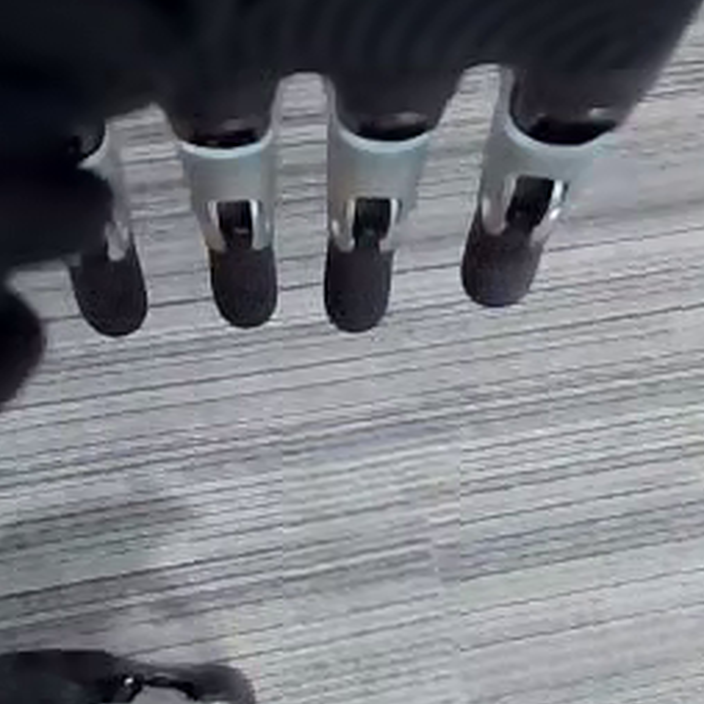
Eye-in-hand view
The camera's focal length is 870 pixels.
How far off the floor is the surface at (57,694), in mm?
35 mm
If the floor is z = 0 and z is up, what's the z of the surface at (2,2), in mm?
575 mm
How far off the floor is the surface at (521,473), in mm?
0 mm
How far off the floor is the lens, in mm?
625 mm
